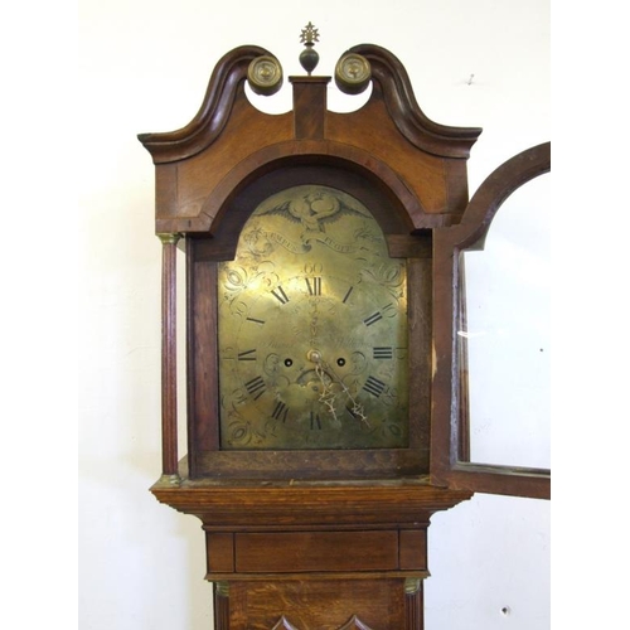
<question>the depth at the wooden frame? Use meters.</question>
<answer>1.31</answer>
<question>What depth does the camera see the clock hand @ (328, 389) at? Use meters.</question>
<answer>1.40</answer>
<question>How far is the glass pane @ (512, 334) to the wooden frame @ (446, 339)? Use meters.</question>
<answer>0.10</answer>
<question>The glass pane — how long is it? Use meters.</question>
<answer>0.43</answer>
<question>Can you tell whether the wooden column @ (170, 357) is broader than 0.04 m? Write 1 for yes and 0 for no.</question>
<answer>0</answer>
